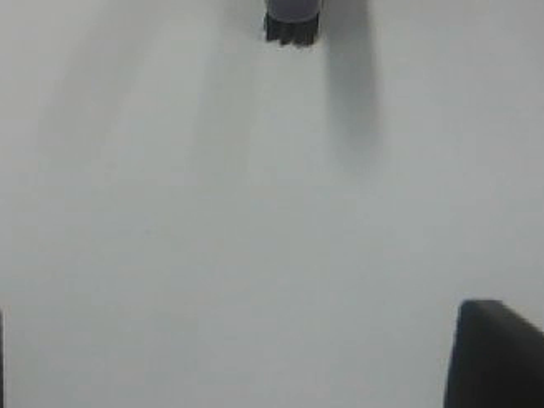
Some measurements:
1. I'm wondering how far the spot at pixel x=77, y=47 is from the spot at pixel x=279, y=75.
1) 9 cm
2) 14 cm
2
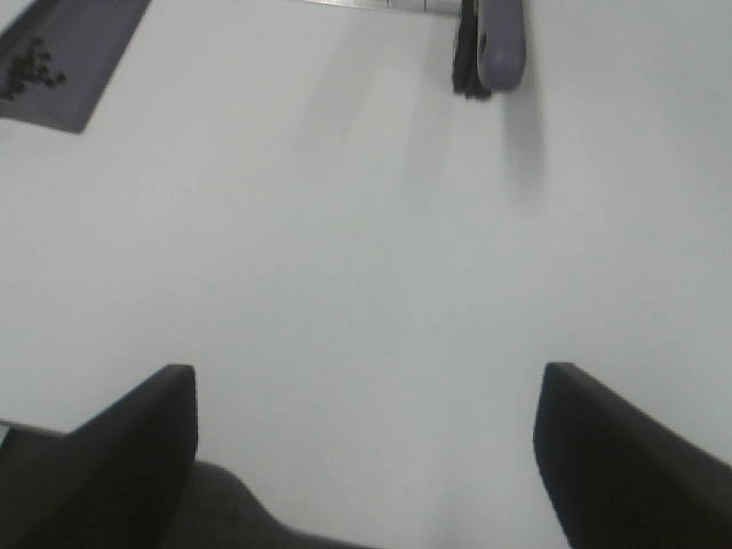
2. I'm wondering how far the spot at pixel x=581, y=192 is from the spot at pixel x=148, y=504.
1) 22 cm
2) 41 cm
2
